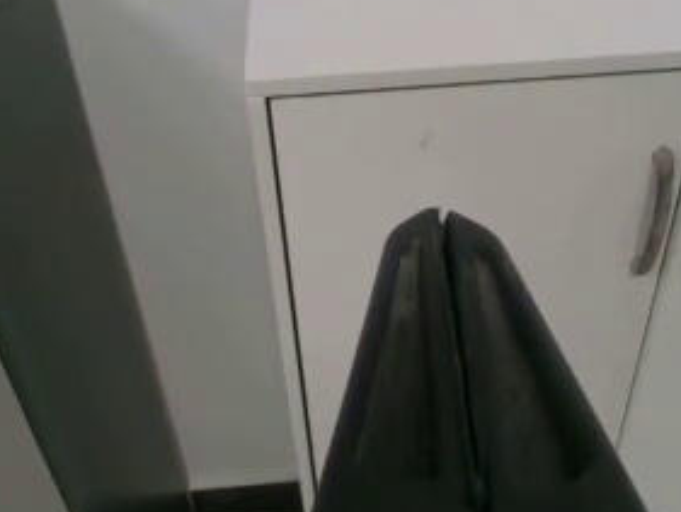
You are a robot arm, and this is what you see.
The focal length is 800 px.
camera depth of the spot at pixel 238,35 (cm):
80.2
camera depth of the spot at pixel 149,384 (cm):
102.5
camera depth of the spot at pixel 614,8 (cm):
56.2
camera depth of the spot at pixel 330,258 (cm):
57.9
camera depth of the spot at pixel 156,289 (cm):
99.5
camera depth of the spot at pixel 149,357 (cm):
104.8
